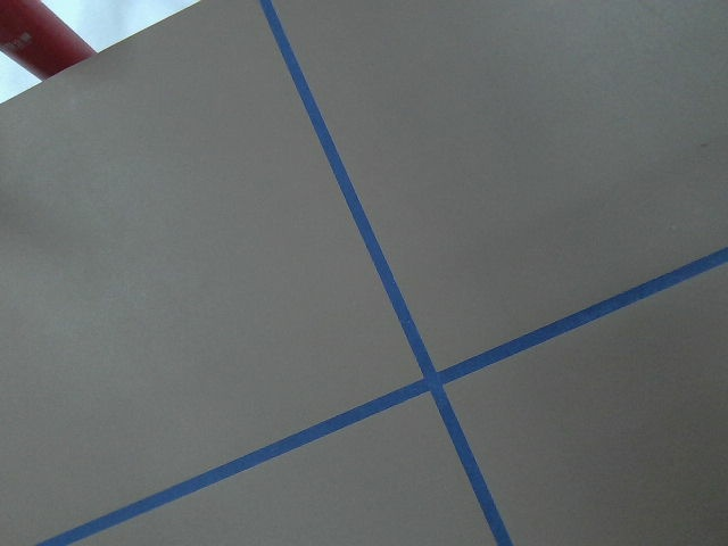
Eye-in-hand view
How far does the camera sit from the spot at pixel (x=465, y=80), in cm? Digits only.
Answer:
43.0
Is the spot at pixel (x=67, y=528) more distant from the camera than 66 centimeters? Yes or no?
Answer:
no
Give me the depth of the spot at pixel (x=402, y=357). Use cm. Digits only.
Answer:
39.8
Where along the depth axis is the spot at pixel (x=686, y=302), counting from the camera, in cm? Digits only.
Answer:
37.5
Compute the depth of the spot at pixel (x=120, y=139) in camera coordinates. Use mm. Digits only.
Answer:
470
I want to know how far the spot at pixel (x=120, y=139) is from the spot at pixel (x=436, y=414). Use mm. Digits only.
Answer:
360
